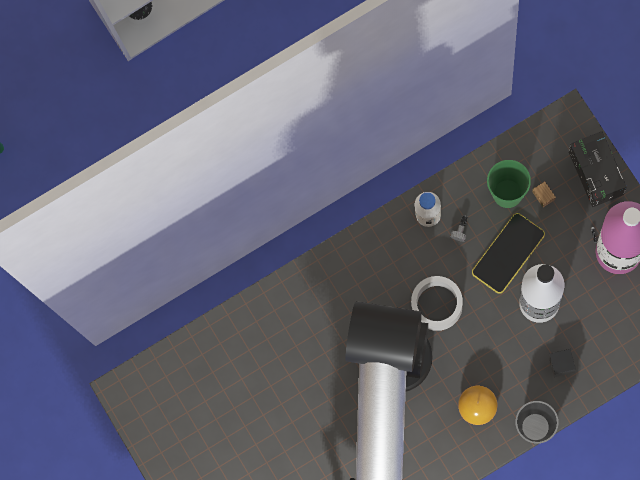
Along the camera's viewing axis, the point at (628,142) is 455 cm out.
Along the camera's viewing axis, the bottle at (620,239) is 353 cm out.
Along the camera's viewing axis, the block at (543,194) is 379 cm out.
The distance from the camera to the point at (290,74) is 355 cm.
The segment joining the bottle at (620,239) and the block at (543,194) has a length of 29 cm.
Relative to the camera, the point at (527,274) sits at a depth of 358 cm.
